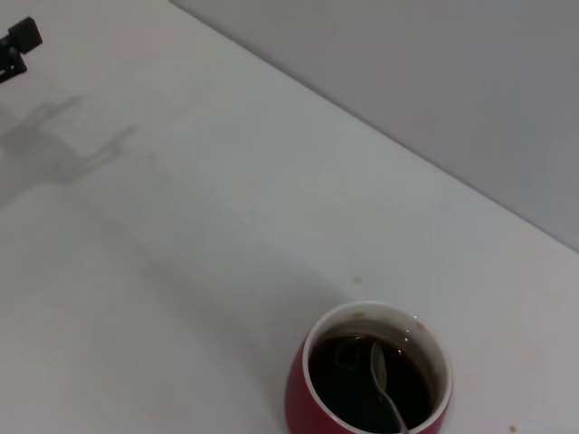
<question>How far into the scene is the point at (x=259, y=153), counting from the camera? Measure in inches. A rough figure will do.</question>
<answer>It's about 20 inches away.</answer>
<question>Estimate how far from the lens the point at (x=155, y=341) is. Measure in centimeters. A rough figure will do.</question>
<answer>Somewhere near 38 centimeters.</answer>
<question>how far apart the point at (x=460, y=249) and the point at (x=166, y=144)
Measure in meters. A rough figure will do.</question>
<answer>Straight line: 0.27 meters.</answer>
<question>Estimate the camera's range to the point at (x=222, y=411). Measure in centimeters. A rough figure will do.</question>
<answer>That's 35 centimeters.</answer>
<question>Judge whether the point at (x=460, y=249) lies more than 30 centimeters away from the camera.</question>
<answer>yes</answer>
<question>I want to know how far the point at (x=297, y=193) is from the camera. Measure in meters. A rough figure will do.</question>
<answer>0.47 meters from the camera.</answer>
